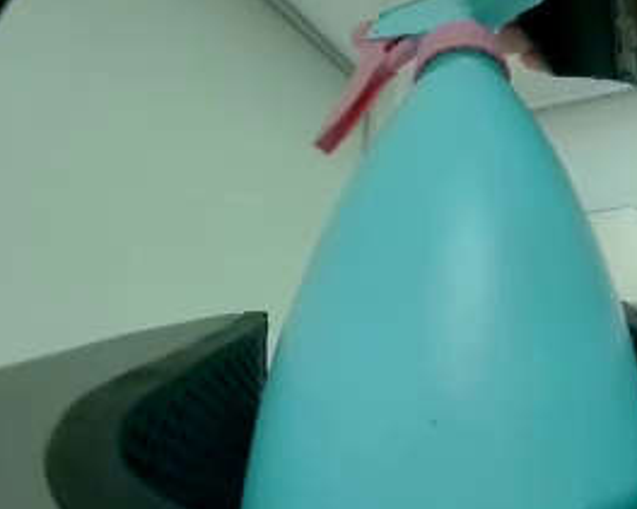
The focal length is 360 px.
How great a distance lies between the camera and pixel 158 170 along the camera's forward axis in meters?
1.199

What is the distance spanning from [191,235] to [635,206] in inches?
100.60

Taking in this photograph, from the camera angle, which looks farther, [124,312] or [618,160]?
[618,160]

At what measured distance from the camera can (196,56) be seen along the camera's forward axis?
1267 mm

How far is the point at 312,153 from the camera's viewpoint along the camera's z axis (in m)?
1.798

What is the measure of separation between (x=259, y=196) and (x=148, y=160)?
0.487 meters

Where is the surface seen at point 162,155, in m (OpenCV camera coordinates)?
(-0.526, -0.299, 1.208)

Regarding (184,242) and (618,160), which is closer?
(184,242)

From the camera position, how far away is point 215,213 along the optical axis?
4.531 ft

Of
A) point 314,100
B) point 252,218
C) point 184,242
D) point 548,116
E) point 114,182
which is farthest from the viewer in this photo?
point 548,116

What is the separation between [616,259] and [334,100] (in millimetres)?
1947

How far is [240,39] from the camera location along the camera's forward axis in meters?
1.413

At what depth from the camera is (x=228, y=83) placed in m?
1.388

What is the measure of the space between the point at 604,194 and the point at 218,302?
2.490 metres

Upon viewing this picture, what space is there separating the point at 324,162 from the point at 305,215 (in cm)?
32.7

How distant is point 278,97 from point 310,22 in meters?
0.529

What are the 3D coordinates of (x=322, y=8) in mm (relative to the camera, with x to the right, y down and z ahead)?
(-46, -1233, 1613)

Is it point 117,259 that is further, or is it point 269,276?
point 269,276

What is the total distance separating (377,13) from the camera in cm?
181.4

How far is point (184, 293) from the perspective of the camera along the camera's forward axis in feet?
4.209

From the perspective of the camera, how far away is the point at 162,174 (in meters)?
1.212

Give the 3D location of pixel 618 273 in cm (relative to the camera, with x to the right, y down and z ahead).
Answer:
(170.6, 23.5, 173.8)

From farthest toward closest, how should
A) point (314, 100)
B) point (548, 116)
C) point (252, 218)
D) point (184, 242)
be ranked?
point (548, 116)
point (314, 100)
point (252, 218)
point (184, 242)
